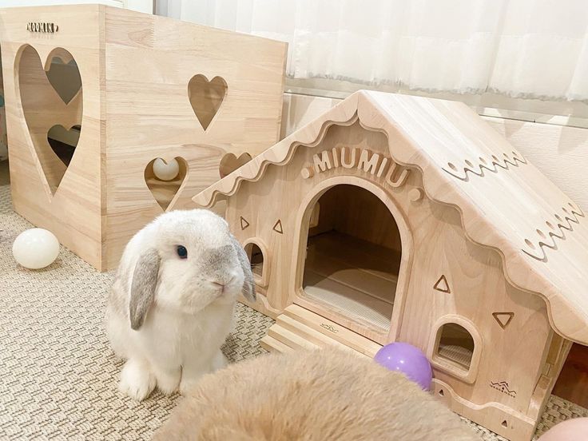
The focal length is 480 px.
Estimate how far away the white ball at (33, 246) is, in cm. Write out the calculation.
Endpoints: (11, 248), (60, 247)
Real size ≈ 12.1 cm
Size in pixels = √((60 - 11)² + (248 - 247)²) = 49 px
Distance from the camera = focal length · real size / size in pixels = 480 · 12.1 / 49 = 118.5 cm
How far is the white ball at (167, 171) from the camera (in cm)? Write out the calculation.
Endpoints: (152, 169), (179, 169)
Real size ≈ 8.8 cm
Size in pixels = 179 - 152 = 27 px
Distance from the camera = focal length · real size / size in pixels = 480 · 8.8 / 27 = 156.4 cm
